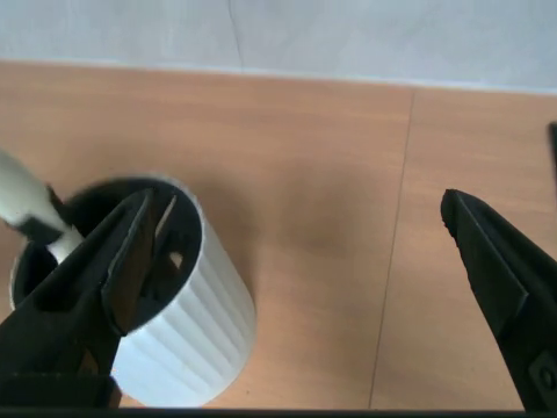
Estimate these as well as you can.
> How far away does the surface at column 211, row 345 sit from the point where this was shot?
Around 33.7 cm.
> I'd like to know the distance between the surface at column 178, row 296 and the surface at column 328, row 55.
Around 50.7 cm.
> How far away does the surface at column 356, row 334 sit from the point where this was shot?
Around 43.5 cm.
